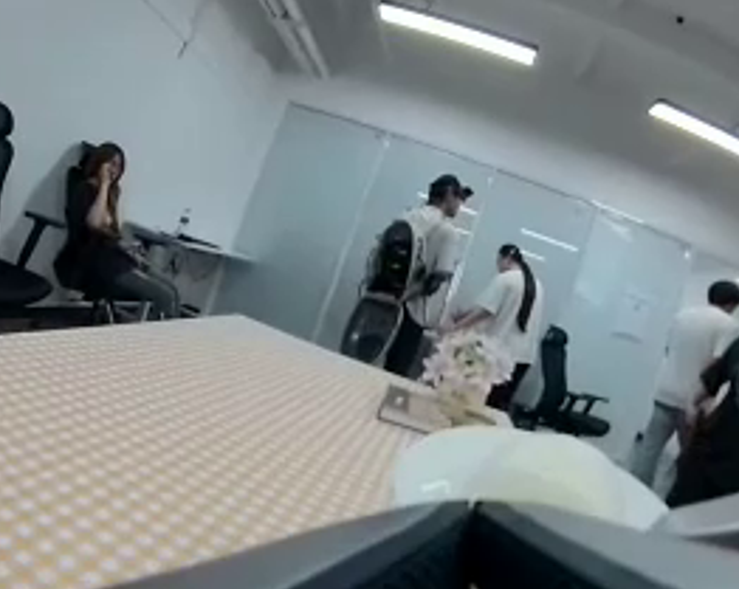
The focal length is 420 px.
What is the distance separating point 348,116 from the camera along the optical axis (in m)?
3.82

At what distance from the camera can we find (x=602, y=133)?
3.44 metres

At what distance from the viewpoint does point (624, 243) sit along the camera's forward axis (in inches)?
134.00

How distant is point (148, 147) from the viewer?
9.138 ft

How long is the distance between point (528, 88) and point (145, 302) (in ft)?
11.77

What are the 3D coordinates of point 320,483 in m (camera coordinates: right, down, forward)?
(-0.062, 0.218, 0.477)

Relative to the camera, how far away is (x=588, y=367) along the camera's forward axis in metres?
3.43

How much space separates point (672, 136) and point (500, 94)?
1759mm

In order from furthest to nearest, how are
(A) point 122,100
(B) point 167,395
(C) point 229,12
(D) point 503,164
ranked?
1. (D) point 503,164
2. (C) point 229,12
3. (A) point 122,100
4. (B) point 167,395

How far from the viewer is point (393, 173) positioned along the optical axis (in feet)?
12.23

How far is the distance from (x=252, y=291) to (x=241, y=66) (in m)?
1.94

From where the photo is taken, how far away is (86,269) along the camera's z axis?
7.284 feet

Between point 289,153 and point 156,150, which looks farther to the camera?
point 289,153

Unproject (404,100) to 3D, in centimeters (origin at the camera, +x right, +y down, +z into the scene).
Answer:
(28.0, -180.4, 374.2)

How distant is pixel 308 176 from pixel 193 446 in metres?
3.62

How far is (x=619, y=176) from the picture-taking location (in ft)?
11.20

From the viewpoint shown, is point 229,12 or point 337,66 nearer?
point 229,12
